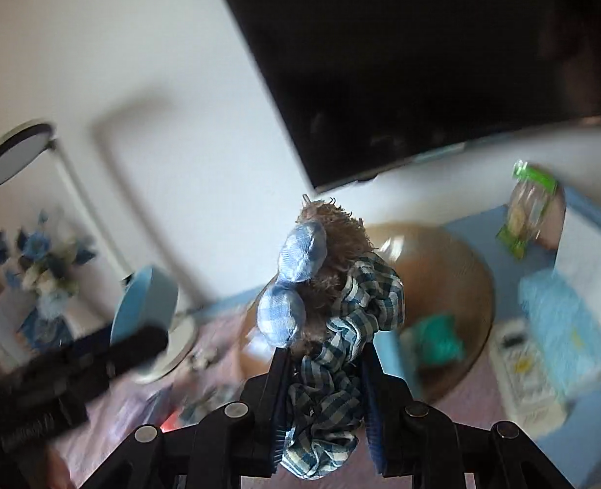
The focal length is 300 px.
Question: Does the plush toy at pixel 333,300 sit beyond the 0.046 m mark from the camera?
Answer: yes

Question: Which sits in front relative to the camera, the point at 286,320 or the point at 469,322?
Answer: the point at 286,320

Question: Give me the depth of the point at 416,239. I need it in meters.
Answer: 0.350 m

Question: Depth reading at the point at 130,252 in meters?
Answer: 0.530 m

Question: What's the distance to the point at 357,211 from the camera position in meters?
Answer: 0.471 m

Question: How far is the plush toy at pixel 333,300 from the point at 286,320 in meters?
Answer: 0.019 m

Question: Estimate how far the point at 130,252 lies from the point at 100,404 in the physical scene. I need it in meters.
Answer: 0.308 m

